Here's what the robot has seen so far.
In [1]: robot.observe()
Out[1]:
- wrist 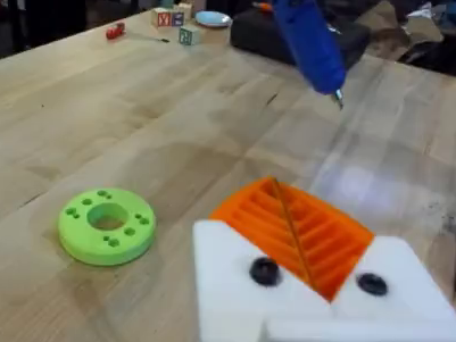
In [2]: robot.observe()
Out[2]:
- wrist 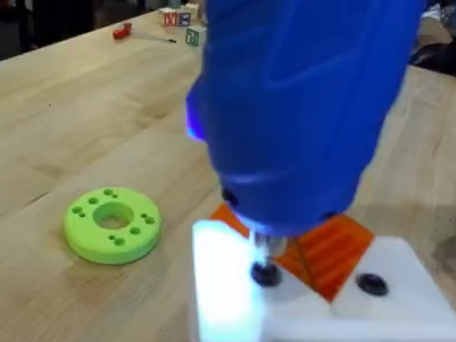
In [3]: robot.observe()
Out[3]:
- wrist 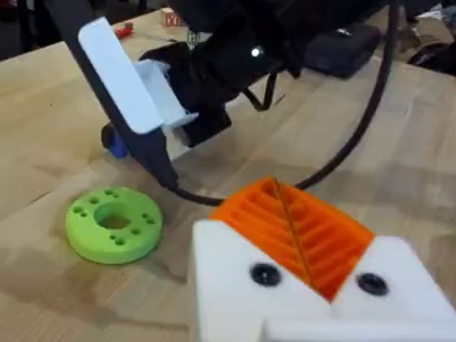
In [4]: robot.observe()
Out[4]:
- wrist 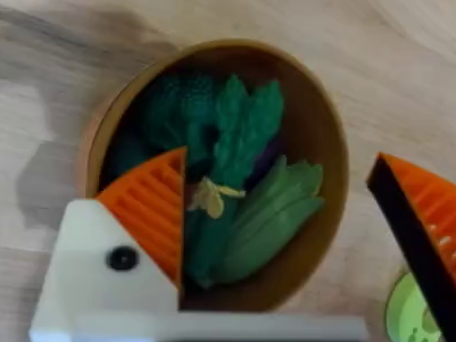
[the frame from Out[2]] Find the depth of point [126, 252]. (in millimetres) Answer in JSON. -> {"answer_mm": 345}
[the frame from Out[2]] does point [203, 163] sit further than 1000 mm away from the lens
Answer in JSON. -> {"answer": false}
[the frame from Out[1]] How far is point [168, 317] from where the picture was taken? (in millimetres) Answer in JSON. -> {"answer_mm": 323}
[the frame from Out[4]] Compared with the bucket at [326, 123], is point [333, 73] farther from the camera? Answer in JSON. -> {"answer": true}
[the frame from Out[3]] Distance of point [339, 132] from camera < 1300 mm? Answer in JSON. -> {"answer": true}
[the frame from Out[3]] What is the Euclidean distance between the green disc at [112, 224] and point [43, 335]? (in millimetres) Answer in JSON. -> {"answer_mm": 122}
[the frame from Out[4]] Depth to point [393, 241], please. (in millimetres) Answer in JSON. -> {"answer_mm": 405}
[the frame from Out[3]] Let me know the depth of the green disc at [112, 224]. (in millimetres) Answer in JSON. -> {"answer_mm": 386}
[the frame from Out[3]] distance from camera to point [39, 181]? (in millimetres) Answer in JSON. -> {"answer_mm": 426}
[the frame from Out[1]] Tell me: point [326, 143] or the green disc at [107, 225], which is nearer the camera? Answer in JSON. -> {"answer": "green disc at [107, 225]"}
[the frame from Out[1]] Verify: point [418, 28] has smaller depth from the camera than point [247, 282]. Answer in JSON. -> {"answer": false}
